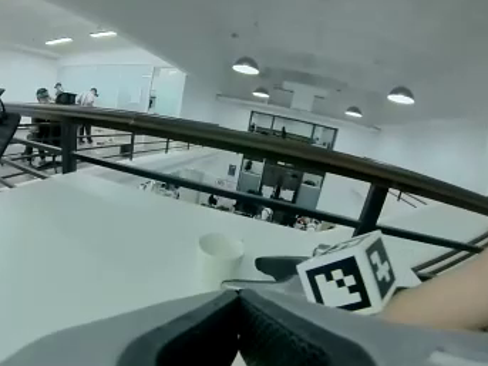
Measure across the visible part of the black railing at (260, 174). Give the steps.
Real span ≈ 27.6 cm
Edges: (253, 209), (268, 138)
Span in pixels = √((268 − 253)² + (209 − 138)²) = 73 px
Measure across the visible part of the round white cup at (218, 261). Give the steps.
Real span ≈ 6.8 cm
Edges: (198, 261), (239, 261)
Span in pixels = 239 − 198 = 41 px
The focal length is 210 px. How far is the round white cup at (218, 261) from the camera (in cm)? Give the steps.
Depth = focal length × real span ÷ span in pixels = 210 × 6.8 ÷ 41 = 34.8 cm
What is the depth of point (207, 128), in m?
0.752
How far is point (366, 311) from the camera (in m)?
0.165
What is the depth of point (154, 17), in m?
2.798
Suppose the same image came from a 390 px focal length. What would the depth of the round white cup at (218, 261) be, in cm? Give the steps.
Depth = focal length × real span ÷ span in pixels = 390 × 6.8 ÷ 41 = 64.7 cm
